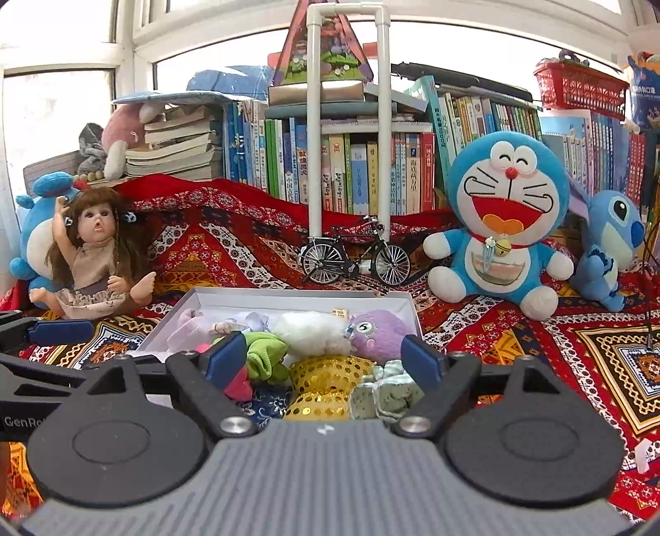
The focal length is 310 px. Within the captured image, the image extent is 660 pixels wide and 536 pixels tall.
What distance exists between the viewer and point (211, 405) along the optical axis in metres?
0.061

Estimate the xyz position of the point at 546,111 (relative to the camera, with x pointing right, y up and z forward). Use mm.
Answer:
(439, 302, 442)

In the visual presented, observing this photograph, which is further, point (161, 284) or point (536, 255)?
point (161, 284)

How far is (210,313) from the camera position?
15.66 inches

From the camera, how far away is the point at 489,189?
327mm

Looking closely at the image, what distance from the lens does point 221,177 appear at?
1.594ft

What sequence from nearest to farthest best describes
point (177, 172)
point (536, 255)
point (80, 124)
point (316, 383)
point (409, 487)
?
point (409, 487) < point (316, 383) < point (536, 255) < point (177, 172) < point (80, 124)

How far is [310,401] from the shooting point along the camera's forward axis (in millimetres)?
224

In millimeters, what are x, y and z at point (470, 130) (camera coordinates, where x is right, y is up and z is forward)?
(249, 231, 456)

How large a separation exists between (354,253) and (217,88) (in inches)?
18.80

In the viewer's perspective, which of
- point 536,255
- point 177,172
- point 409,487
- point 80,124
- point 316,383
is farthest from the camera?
point 80,124

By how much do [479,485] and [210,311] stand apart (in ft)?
1.366

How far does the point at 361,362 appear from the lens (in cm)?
27.6

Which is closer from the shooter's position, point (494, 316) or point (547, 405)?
point (547, 405)

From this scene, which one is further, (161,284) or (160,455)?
(161,284)

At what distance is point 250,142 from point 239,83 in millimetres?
236

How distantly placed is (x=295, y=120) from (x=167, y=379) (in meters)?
0.466

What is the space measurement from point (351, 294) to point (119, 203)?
40.0cm

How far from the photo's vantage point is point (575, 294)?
38.1 cm

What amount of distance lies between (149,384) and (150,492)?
0.052 meters

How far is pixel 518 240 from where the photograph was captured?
0.338m

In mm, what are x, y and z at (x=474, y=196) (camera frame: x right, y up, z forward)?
(183, 83, 345)

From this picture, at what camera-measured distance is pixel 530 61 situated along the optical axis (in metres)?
0.465
